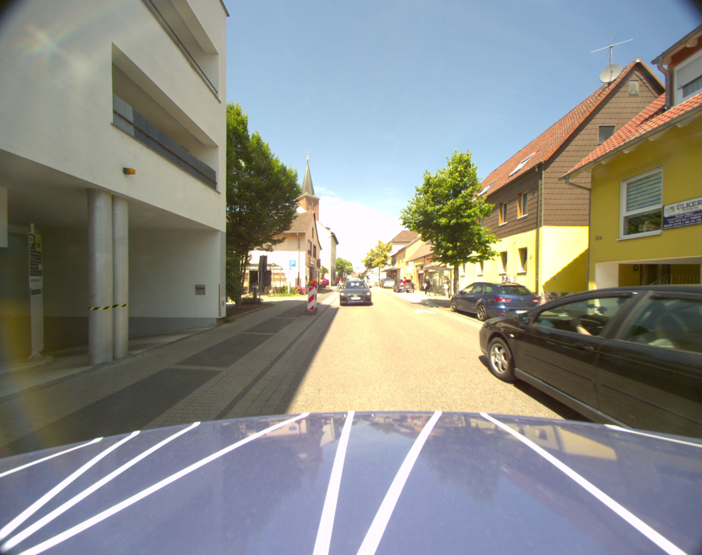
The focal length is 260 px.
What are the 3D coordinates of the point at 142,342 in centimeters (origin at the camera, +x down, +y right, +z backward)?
(182, -586, -719)

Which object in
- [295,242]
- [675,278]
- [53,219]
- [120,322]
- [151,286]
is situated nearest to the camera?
[120,322]

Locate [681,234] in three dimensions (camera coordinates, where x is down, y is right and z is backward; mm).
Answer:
(-1153, 8912, -6951)

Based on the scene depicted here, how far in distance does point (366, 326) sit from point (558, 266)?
397 inches

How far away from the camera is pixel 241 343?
6.48 m

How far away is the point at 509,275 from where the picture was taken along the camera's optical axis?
48.4 feet

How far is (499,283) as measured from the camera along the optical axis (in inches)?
618

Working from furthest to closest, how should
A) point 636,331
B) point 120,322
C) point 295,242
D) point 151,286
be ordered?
point 295,242, point 151,286, point 120,322, point 636,331

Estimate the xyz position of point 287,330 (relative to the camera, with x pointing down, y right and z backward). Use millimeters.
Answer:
(1680, -2014, -8150)

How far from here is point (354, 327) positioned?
877cm

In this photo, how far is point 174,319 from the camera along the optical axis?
795cm

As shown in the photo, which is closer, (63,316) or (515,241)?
(63,316)

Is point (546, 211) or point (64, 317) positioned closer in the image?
point (64, 317)

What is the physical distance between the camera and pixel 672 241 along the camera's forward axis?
7.16 metres

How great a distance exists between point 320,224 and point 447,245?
3792cm

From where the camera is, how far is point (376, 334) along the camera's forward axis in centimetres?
761

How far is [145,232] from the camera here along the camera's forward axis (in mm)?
7649

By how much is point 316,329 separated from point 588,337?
6995 millimetres

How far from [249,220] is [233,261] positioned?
6.38 feet

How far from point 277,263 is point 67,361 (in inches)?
692

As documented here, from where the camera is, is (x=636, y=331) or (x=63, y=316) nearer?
(x=636, y=331)

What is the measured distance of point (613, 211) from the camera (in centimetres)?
885

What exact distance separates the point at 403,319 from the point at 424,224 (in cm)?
551
